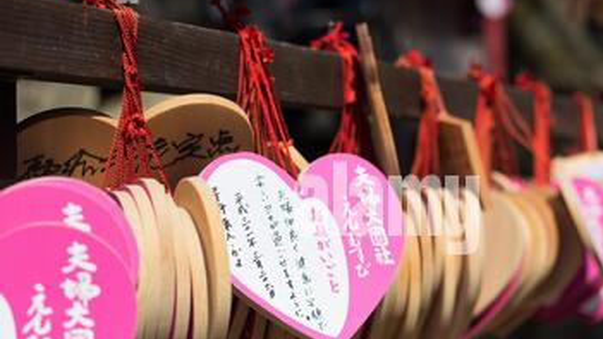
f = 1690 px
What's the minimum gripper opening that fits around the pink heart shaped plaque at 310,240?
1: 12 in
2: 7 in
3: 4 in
3: 4 in
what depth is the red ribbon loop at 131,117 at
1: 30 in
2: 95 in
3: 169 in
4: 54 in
1: 30 in
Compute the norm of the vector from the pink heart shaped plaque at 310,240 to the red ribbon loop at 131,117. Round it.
4 in.
